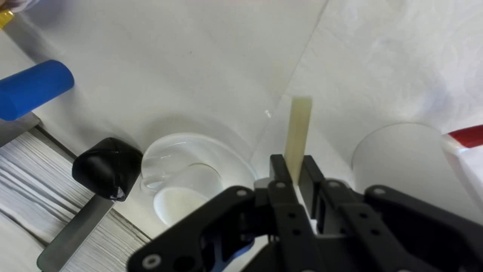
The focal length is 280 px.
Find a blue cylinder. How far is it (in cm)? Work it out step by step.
Location: (36, 85)
Endpoints: (25, 70), (40, 105)
Apparent size = sqrt((40 - 25)^2 + (105 - 70)^2) = 38 px
True size: about 3.0 cm
Depth = focal length * true size / apparent size = 280 * 3.0 / 38 = 22.1 cm
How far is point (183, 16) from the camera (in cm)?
20.6
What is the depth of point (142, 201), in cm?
34.3
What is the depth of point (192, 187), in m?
0.23
